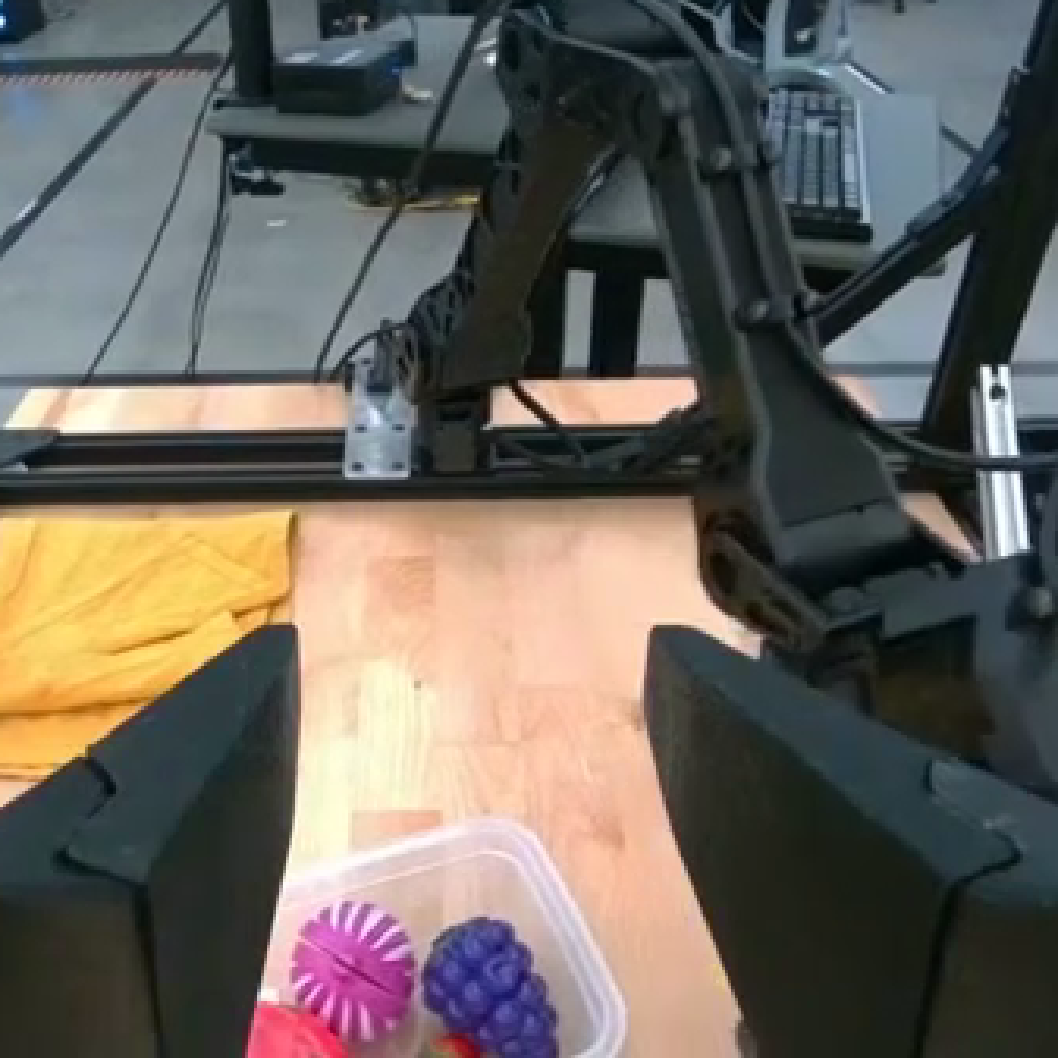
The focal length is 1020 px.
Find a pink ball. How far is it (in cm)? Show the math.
Position in the image: (356, 949)
Opposite edges: (293, 973), (412, 973)
Size in the image = 412 - 293 = 119 px
Actual size ≈ 5.0 cm
Distance from the camera = focal length · actual size / size in the image = 1020 · 5.0 / 119 = 42.9 cm
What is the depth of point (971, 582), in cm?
32.7
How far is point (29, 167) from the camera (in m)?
4.356
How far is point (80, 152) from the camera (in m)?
4.507
